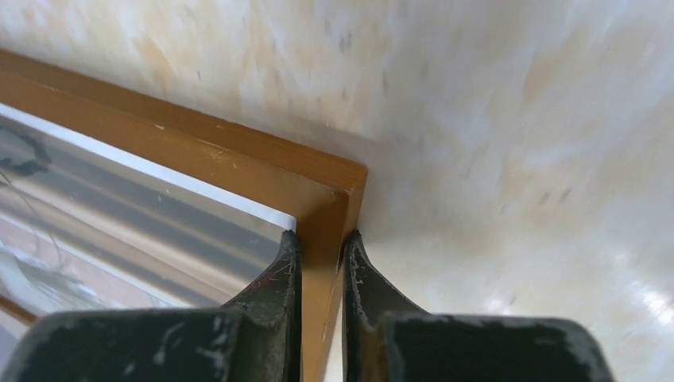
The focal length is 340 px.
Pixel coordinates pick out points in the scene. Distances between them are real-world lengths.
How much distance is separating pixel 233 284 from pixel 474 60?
16.6cm

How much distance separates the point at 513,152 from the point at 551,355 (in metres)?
0.09

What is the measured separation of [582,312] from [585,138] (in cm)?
6.8

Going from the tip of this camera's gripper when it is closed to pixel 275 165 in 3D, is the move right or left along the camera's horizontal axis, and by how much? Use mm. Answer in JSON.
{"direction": "left", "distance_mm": 19}

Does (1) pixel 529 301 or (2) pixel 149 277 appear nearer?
(1) pixel 529 301

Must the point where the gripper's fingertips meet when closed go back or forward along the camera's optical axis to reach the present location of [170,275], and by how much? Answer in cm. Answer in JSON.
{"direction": "forward", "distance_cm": 7.4}

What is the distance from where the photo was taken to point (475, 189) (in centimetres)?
11.8

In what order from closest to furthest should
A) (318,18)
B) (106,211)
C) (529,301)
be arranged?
(318,18) → (529,301) → (106,211)

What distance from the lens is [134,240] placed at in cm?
21.9

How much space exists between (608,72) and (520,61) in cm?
2.1

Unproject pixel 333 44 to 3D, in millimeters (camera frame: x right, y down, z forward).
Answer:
(-1, -49, 113)

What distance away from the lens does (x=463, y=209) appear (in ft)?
0.41

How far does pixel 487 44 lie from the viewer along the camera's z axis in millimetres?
96

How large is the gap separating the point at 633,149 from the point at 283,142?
11.3cm

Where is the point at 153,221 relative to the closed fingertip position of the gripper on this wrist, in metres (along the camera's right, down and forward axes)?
(-0.103, -0.004, 0.051)

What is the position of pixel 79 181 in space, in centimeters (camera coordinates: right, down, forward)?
(-15.8, -0.8, 20.8)

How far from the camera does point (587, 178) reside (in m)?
0.10

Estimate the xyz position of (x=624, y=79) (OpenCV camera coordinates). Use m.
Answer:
(0.074, -0.029, 0.087)

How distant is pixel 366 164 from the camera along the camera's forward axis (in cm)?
13.0

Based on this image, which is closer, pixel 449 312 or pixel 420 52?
pixel 420 52

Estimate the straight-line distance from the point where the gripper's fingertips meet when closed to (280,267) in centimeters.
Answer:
4.9

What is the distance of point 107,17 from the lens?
0.474 feet

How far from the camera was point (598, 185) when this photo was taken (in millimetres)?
102

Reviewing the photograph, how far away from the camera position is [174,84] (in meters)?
0.15

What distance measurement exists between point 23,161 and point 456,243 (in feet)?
0.88

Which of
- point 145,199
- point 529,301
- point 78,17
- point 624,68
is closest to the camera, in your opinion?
point 624,68

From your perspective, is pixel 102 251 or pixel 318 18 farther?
pixel 102 251
